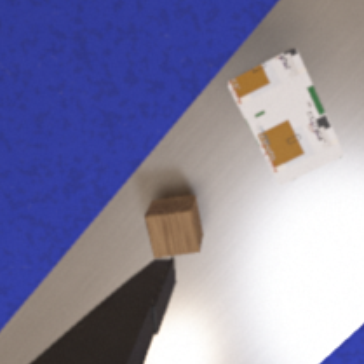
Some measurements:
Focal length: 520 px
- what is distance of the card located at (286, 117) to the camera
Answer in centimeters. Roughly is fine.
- From the lens, the card located at (286, 117) is about 37 cm away.
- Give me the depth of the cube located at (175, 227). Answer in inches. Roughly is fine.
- The estimated depth of the cube located at (175, 227) from the camera is 15 in.
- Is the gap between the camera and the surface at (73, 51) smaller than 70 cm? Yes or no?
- Yes
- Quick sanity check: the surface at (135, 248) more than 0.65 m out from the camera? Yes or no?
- No
